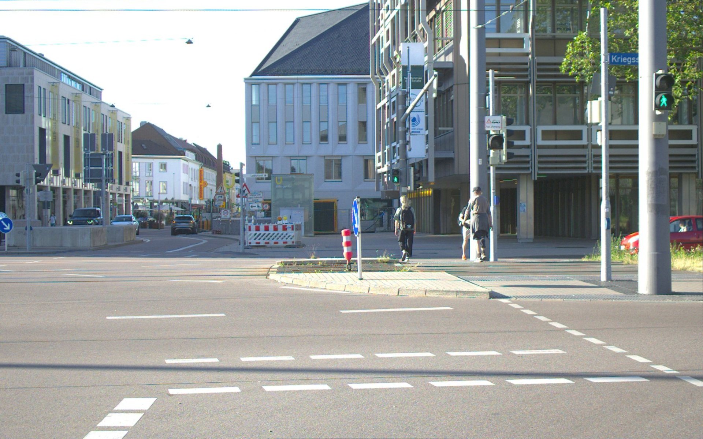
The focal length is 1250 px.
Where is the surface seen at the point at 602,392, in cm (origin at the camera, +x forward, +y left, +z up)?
(1004, -203, -141)

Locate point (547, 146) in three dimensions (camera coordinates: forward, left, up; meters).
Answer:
(54.74, -8.64, 2.96)

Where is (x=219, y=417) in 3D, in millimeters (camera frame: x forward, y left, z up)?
(8792, 907, -1413)

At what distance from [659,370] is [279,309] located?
6.32 metres

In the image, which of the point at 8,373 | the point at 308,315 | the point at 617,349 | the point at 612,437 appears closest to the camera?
the point at 612,437

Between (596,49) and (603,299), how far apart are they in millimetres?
33747

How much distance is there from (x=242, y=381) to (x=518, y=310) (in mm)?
6565

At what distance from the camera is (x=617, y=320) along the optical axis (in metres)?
15.2

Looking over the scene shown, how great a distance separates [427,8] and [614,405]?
165 ft

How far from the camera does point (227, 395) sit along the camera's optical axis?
32.1ft

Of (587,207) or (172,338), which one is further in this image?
(587,207)

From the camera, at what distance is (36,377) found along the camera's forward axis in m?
10.6

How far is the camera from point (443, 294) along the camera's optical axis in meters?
18.3

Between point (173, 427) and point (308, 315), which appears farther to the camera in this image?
point (308, 315)

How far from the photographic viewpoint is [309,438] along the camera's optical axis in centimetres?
803

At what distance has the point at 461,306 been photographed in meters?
16.7

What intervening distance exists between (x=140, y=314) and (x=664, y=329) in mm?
6369

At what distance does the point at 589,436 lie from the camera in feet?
26.5

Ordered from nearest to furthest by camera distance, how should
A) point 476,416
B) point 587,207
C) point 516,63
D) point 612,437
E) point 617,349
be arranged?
1. point 612,437
2. point 476,416
3. point 617,349
4. point 516,63
5. point 587,207

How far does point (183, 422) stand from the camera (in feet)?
28.5

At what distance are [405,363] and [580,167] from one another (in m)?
45.1

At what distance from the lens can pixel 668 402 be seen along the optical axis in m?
9.56

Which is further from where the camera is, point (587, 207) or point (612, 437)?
point (587, 207)
